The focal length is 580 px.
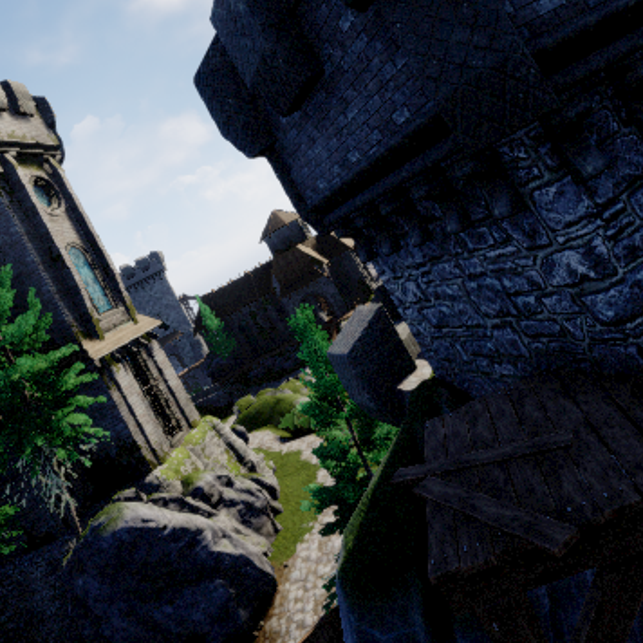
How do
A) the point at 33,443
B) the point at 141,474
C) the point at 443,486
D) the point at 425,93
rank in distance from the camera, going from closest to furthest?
1. the point at 425,93
2. the point at 443,486
3. the point at 33,443
4. the point at 141,474

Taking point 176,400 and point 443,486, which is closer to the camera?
point 443,486

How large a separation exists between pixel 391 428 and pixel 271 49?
46.0ft

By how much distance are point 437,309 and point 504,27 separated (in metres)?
4.81

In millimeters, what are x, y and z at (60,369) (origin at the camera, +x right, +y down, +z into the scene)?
(-11926, 2052, 26091)

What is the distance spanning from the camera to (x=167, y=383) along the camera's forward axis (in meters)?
30.6

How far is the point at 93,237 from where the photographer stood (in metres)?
29.4

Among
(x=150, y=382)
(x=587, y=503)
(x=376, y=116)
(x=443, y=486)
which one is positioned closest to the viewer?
(x=587, y=503)

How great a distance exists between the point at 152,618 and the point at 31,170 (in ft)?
67.9

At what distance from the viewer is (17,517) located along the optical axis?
24864mm

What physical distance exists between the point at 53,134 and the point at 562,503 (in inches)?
1265

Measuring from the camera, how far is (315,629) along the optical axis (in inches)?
790

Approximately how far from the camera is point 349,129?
7180 millimetres

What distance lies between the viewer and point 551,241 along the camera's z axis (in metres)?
6.01

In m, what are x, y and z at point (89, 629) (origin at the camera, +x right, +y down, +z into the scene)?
(-8.66, 11.09, 22.76)

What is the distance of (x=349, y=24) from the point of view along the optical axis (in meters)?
5.89

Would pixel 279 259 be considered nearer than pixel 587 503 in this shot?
No

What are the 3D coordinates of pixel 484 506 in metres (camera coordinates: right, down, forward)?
(1.37, 1.53, 5.40)

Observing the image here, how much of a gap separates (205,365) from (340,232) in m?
60.2

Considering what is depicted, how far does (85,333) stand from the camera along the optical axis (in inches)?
1048

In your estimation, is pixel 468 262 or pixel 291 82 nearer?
pixel 291 82

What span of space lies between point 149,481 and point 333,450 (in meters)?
11.9

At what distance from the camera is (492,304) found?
7.65 m
